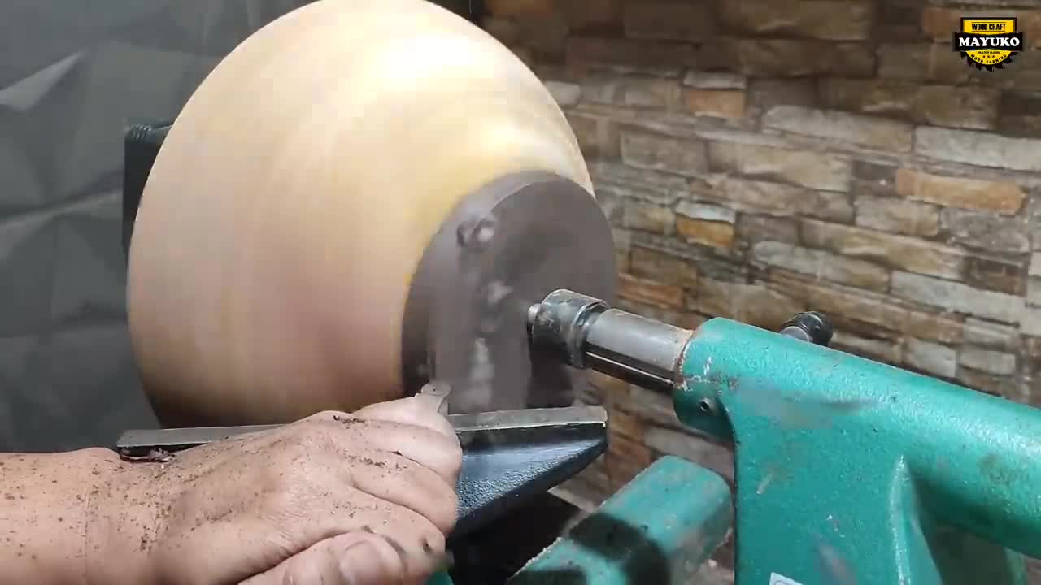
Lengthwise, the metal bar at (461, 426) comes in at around 11.0 inches.
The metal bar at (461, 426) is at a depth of 27.9 inches.
